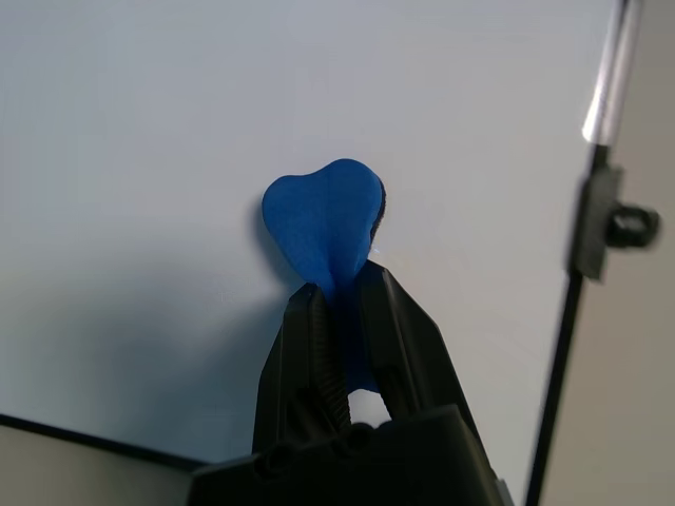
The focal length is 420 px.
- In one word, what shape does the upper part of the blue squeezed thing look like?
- Heart
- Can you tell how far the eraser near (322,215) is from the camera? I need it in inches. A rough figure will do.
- 5 inches
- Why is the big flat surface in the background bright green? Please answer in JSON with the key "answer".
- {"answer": "The big flat surface isn't green; it is a pale whitish grey."}
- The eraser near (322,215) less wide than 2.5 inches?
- Yep
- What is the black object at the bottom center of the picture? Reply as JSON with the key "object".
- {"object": "gripper"}
